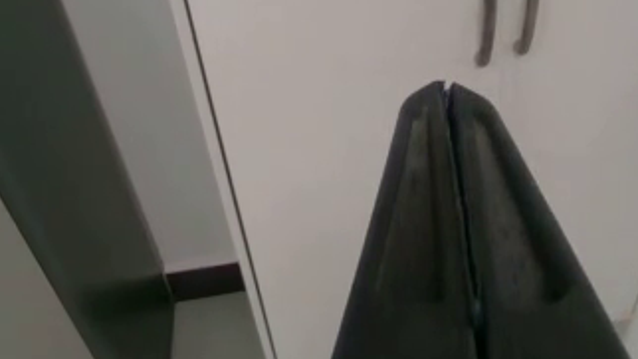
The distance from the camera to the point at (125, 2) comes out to 31.4 inches.
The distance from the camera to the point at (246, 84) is 21.2 inches.
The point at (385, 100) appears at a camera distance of 22.4 inches.
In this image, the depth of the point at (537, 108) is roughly 23.6 inches.
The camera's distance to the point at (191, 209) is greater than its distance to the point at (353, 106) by 19.5 inches.
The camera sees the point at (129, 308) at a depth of 36.5 inches.
